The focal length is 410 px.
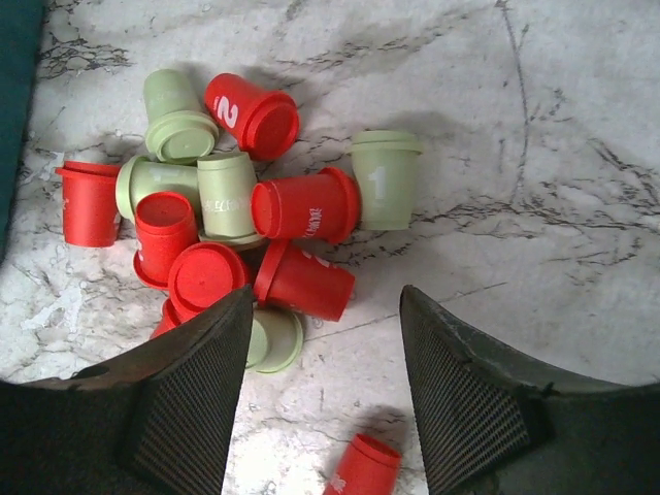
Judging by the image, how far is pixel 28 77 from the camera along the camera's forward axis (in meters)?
0.24

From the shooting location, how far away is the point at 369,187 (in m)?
0.18

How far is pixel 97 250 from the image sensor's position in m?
0.23

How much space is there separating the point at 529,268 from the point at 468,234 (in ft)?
0.11

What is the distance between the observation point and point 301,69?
220mm

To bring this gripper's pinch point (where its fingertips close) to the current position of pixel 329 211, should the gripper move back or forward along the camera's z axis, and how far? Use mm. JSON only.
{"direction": "forward", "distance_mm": 30}

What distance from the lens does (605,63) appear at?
0.20 metres

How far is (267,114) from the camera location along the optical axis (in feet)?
0.62

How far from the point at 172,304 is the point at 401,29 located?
0.599ft

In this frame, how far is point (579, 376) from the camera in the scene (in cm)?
7.3

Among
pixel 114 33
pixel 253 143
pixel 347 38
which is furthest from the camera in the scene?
pixel 114 33

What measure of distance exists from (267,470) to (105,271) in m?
0.14

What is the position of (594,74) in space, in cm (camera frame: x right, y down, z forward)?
(12.8, -8.6, 19.6)

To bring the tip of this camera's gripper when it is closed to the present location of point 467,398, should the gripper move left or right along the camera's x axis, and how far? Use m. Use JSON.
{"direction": "right", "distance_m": 0.031}

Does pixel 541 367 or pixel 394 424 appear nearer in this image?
pixel 541 367

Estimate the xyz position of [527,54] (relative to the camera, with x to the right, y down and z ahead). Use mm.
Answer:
(98, -98, 201)

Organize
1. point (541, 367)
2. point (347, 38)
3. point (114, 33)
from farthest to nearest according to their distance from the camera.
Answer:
point (114, 33)
point (347, 38)
point (541, 367)

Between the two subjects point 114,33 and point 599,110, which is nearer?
point 599,110

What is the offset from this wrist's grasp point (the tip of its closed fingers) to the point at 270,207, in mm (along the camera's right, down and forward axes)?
(-20, -36, 23)

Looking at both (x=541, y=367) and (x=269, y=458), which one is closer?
(x=541, y=367)

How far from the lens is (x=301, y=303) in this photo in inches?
7.15

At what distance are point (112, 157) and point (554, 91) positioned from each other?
242 mm

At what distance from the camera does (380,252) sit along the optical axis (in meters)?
0.21

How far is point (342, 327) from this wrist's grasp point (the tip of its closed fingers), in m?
0.06

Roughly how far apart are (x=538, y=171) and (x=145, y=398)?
0.20 m

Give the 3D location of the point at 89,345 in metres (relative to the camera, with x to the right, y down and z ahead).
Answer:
(-0.138, 0.055, 0.228)

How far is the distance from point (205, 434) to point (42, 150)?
233 millimetres
